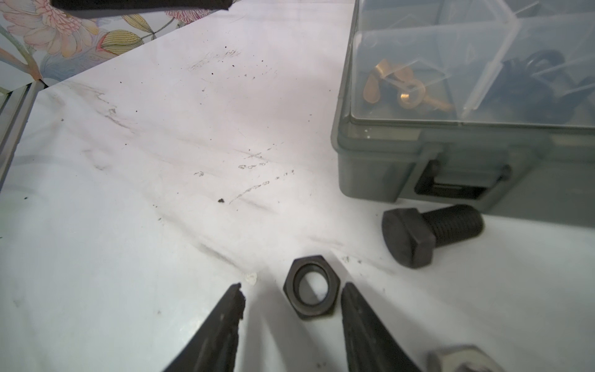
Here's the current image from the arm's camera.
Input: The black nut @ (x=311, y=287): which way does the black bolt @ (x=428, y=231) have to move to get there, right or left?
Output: Left
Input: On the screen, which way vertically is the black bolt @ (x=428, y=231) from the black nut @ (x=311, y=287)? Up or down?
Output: Up
